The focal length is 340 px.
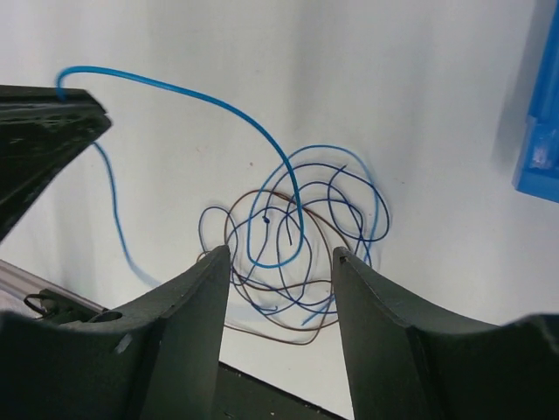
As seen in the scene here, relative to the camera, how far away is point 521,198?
24.0 centimetres

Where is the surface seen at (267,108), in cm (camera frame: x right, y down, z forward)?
(-1.5, -9.7, 32.0)

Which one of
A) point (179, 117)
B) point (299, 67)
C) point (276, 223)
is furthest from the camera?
point (179, 117)

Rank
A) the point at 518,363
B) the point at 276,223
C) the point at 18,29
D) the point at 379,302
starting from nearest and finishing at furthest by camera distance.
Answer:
the point at 518,363, the point at 379,302, the point at 276,223, the point at 18,29

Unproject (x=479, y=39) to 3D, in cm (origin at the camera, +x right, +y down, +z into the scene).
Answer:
(13.6, -11.9, 23.3)

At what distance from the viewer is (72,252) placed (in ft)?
1.735

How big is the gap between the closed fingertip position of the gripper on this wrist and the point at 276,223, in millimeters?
191

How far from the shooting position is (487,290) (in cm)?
26.3

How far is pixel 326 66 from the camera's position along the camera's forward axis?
0.939 feet

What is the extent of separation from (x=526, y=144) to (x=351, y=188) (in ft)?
0.433

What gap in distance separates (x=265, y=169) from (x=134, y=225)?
216mm

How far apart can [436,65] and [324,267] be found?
0.192 m

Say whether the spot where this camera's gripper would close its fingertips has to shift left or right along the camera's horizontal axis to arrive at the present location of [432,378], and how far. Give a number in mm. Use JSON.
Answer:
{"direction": "right", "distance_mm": 26}

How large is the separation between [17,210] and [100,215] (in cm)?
37.6

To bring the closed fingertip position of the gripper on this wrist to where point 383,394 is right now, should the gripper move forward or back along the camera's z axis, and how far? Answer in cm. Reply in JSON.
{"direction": "back", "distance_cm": 7.7}

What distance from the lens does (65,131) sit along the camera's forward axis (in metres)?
0.127

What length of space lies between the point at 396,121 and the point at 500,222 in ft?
0.354

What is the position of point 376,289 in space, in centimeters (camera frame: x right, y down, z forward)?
(2.5, 2.1, 9.2)

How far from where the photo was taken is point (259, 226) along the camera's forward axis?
1.151ft

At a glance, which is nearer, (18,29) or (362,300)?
(362,300)

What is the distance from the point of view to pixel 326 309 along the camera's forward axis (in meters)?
0.334

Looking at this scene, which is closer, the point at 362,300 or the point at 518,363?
the point at 518,363

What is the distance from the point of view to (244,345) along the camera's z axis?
0.395 m

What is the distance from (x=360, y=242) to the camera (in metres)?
0.304

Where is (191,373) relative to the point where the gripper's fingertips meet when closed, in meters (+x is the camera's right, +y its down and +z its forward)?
(-0.022, 0.024, -0.064)

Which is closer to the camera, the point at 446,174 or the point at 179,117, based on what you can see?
the point at 446,174

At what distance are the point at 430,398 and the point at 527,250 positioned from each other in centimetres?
24.3
